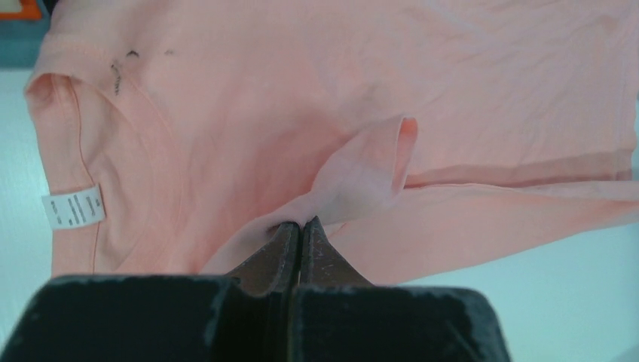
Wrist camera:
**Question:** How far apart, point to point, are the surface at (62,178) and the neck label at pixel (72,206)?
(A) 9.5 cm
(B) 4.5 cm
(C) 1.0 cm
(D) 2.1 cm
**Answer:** D

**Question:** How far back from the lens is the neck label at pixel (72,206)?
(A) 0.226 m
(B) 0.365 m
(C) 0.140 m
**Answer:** A

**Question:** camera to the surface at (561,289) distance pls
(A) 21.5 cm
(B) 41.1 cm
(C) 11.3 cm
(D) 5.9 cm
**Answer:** B

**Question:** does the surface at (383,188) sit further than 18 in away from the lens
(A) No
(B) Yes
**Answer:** A

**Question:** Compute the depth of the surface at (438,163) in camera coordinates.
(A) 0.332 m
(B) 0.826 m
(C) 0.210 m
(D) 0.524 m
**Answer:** A

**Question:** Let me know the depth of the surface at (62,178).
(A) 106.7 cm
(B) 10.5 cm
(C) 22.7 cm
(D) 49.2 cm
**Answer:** C

